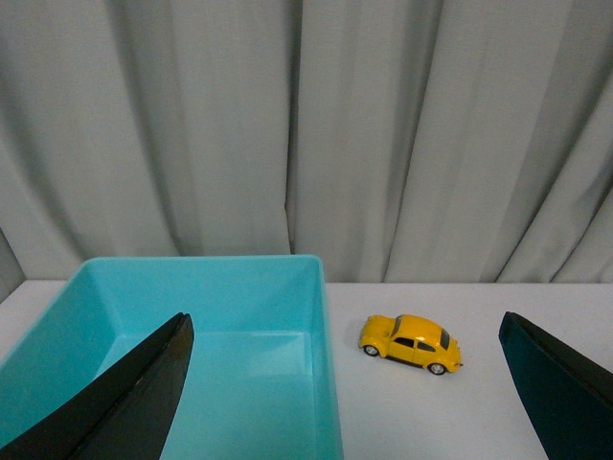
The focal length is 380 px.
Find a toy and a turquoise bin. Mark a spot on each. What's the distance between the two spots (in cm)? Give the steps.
Toy: at (409, 339), depth ≈ 39.4 cm
Turquoise bin: at (259, 400), depth ≈ 36.7 cm
Gap across the image ≈ 16.0 cm
Depth gap = 39.4 - 36.7 = 2.7 cm
Total distance = sqrt(gap across the image^2 + depth gap^2) = sqrt(16.0^2 + 2.7^2) = 16.2 cm
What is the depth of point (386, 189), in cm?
44.4
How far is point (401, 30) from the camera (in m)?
0.349
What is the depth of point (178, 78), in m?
0.369
